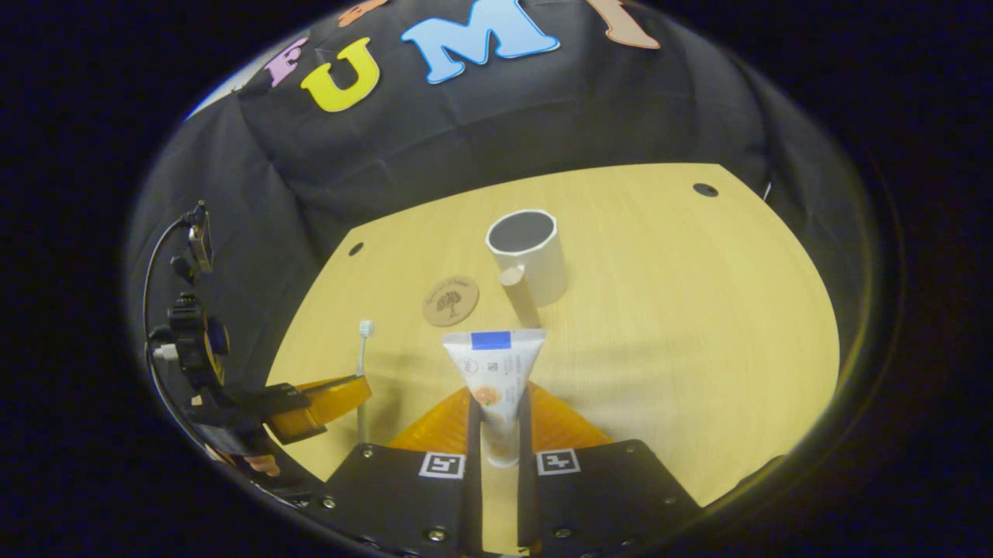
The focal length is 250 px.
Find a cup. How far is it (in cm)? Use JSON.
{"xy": [522, 235], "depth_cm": 30.5}
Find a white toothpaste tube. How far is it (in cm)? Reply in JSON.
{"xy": [494, 355], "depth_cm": 12.2}
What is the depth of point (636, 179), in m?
0.443
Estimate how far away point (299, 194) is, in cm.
71.5
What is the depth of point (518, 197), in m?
0.527
